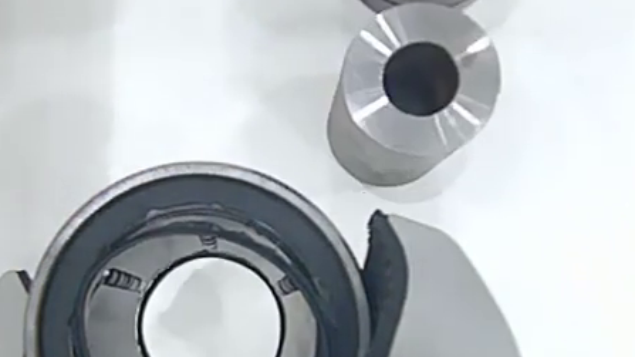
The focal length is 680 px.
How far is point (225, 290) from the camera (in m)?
0.215
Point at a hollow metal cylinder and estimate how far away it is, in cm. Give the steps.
Position in the image: (422, 76)
Edge pixels: (340, 78), (489, 117)
Span in the image = √((489 - 340)² + (117 - 78)²) = 154 px
True span ≈ 3.7 cm
Depth = focal length · true span / span in the image = 680 · 3.7 / 154 = 16.3 cm
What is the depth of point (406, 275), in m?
0.097
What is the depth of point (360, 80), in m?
0.162
